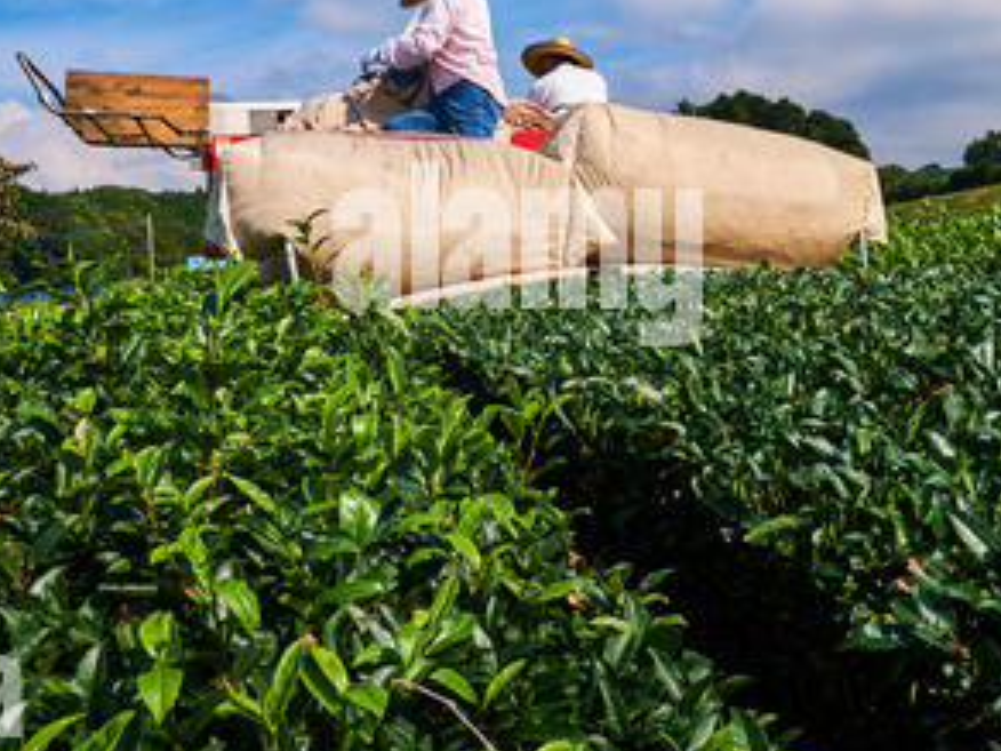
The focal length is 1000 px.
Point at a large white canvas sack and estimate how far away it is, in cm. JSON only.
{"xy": [402, 207], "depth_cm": 388.9}
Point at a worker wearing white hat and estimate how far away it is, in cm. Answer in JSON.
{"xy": [443, 42], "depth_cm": 453.6}
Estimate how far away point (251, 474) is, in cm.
178.1
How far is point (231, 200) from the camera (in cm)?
378.6
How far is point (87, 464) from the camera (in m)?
1.730
